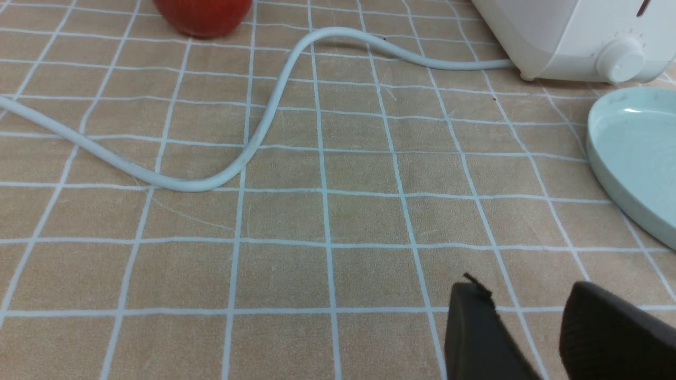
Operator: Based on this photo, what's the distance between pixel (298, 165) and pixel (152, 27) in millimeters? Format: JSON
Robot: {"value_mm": 182}
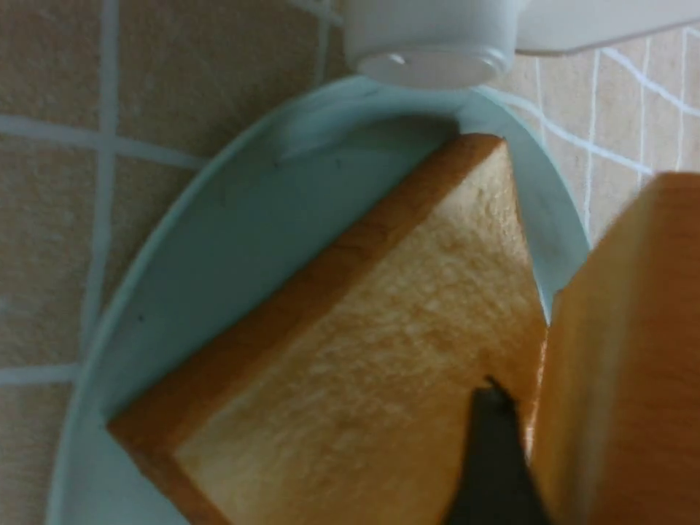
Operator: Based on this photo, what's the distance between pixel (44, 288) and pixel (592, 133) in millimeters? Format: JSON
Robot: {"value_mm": 246}
